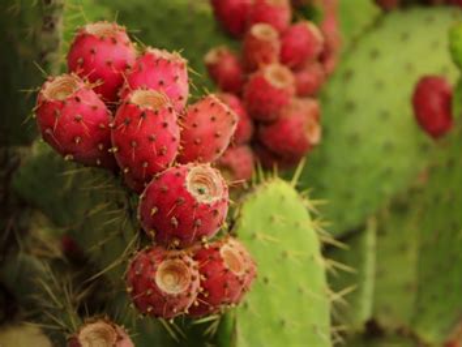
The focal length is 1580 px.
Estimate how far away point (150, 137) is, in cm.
101.9
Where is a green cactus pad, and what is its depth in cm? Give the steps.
Position in the image: (376, 115)
Edges: (332, 230), (420, 8)
Span in pixels = sqrt((420 - 332)^2 + (230 - 8)^2) = 239 px
Physical span: about 24.9 cm
Distance from the camera = focal length * physical span / span in pixels = 1580 * 24.9 / 239 = 164.6 cm
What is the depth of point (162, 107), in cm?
102.8
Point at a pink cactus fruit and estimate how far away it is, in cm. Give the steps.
Position in the image: (145, 136)
Edges: (138, 191), (149, 90)
Span in pixels = sqrt((149 - 138)^2 + (191 - 90)^2) = 102 px
Physical span: about 6.6 cm
Distance from the camera = focal length * physical span / span in pixels = 1580 * 6.6 / 102 = 102.2 cm
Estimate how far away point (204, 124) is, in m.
1.07
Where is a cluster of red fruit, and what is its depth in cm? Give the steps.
Position in the image: (153, 166)
Edges: (88, 25), (221, 309)
Span in pixels = sqrt((221 - 88)^2 + (309 - 25)^2) = 314 px
Physical span: about 20.9 cm
Distance from the camera = focal length * physical span / span in pixels = 1580 * 20.9 / 314 = 105.2 cm
